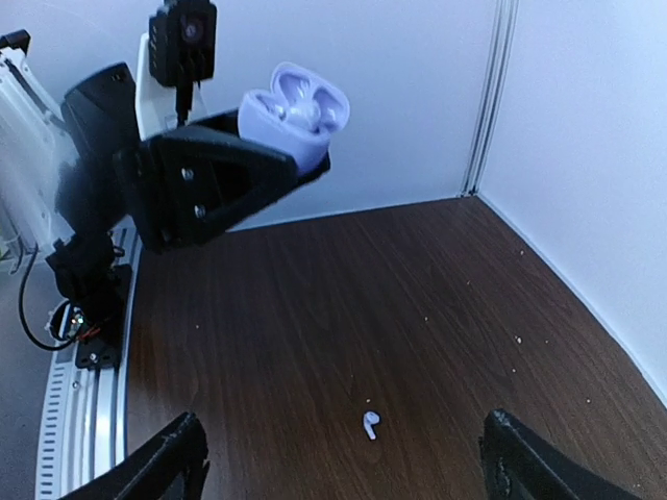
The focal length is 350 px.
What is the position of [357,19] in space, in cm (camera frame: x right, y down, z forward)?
(3.2, -37.8, 50.1)

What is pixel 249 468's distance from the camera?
1.015ft

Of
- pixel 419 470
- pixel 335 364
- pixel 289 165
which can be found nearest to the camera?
pixel 289 165

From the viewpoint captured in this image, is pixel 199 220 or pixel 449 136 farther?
pixel 449 136

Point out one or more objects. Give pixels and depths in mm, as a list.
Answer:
- loose earbud [370,423]: 352 mm

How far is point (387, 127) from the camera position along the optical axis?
0.652 m

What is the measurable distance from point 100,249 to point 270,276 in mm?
253

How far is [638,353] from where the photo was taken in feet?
1.348

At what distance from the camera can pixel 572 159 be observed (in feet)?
1.686

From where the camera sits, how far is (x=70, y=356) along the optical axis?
0.378 meters

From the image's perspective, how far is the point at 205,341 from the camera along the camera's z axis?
16.97 inches

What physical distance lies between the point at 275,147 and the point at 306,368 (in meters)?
0.324

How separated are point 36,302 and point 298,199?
52.8 centimetres

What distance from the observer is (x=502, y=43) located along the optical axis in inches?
22.86

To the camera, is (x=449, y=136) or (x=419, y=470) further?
(x=449, y=136)

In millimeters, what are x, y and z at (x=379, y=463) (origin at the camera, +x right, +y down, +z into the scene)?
(43, 225, 322)

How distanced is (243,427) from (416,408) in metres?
0.197

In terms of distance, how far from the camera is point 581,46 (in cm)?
42.9
